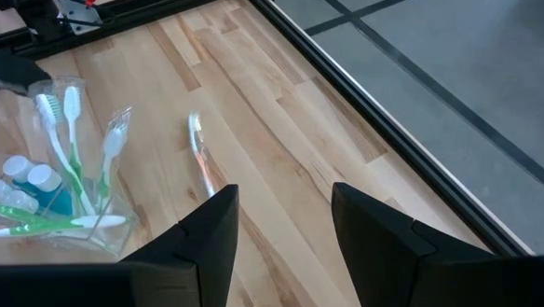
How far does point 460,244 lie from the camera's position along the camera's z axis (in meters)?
0.068

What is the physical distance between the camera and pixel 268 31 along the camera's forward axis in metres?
0.565

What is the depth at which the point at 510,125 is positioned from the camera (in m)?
1.562

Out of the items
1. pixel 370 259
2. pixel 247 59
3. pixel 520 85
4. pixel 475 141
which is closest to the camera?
pixel 370 259

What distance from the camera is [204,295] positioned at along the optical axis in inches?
2.57

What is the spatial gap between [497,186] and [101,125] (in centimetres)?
157.9

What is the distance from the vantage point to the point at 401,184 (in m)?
0.412

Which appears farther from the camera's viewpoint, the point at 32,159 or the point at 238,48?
the point at 238,48

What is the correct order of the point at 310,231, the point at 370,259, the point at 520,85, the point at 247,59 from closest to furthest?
the point at 370,259 < the point at 310,231 < the point at 247,59 < the point at 520,85

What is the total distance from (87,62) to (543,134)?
1963 mm

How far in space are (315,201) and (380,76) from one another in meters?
1.491

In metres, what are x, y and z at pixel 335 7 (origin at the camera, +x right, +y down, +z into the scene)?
(0.420, -0.961, 2.004)

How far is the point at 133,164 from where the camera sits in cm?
41.0

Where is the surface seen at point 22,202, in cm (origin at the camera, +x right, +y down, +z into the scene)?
(-24.0, 4.8, 28.3)

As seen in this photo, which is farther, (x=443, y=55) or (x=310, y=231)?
(x=443, y=55)

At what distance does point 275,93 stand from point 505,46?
206.2 cm

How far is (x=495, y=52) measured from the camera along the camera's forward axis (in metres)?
1.843

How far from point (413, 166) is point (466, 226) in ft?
0.311

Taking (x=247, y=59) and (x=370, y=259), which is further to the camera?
(x=247, y=59)

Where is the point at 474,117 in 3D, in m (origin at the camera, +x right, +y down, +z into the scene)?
(1.035, -0.186, 1.579)

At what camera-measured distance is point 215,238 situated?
0.234 ft

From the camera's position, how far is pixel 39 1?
1.494 ft

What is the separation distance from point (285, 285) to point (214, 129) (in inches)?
9.14
